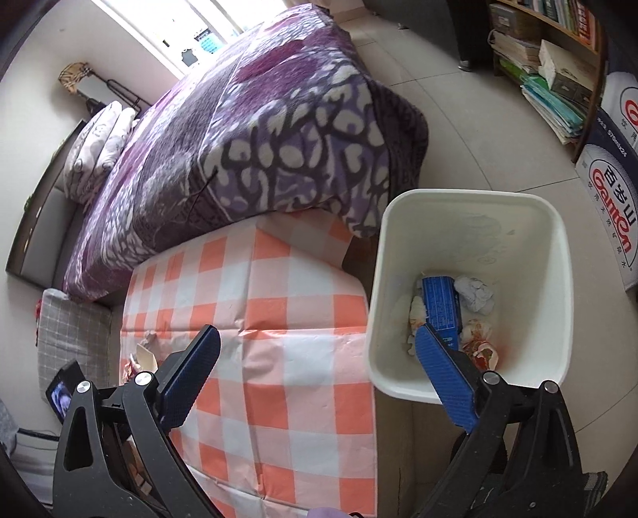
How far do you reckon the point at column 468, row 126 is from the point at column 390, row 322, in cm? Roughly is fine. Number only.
63

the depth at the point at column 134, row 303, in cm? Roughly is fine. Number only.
45

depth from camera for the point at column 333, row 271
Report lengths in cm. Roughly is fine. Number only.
32

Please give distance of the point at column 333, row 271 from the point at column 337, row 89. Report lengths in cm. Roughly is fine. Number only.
24

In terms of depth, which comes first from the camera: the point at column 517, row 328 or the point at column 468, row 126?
point at column 517, row 328

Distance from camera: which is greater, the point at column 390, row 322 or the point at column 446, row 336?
point at column 446, row 336

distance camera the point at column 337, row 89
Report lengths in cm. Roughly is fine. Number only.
27

